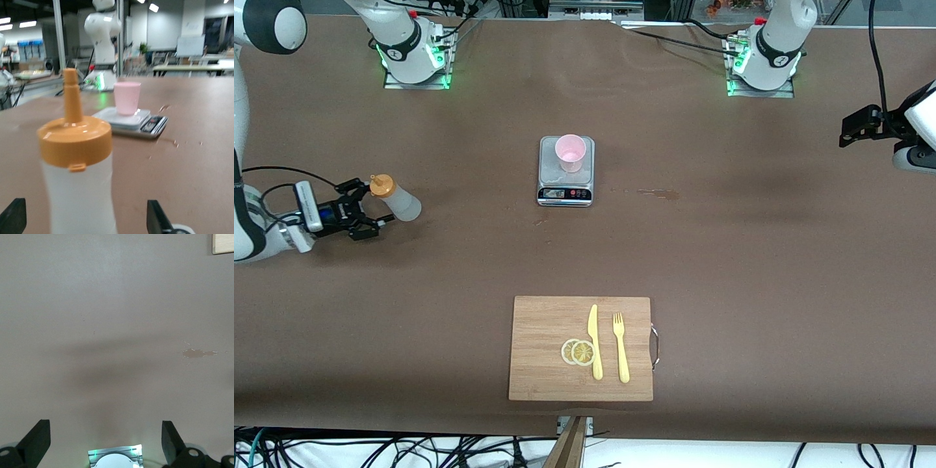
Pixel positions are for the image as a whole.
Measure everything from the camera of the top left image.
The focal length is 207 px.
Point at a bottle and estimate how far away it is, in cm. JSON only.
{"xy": [79, 181], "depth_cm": 12.7}
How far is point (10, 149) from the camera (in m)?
0.486
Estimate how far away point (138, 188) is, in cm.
32.7
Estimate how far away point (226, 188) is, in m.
0.315
